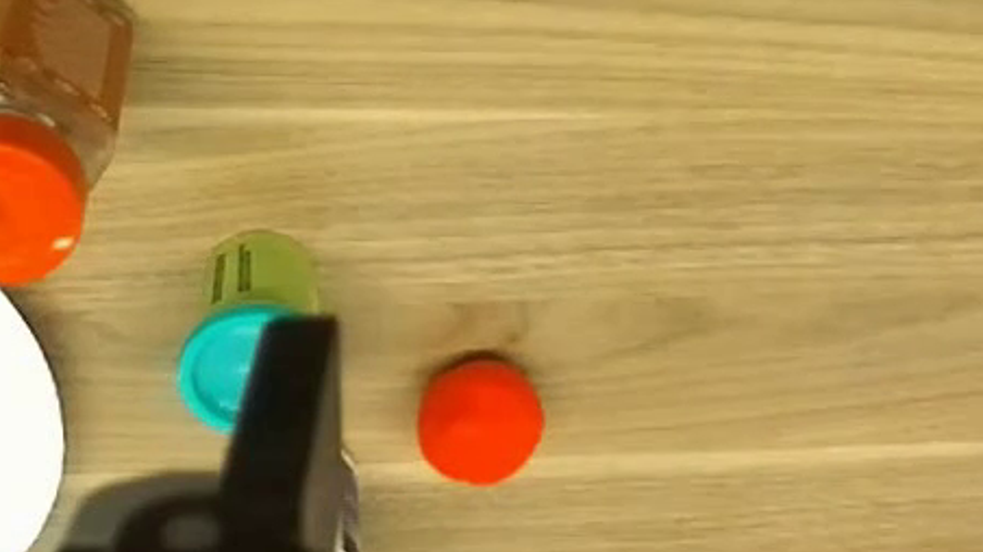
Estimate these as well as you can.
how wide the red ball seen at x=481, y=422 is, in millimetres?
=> About 45 mm
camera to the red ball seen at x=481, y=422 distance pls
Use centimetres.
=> About 54.8 cm
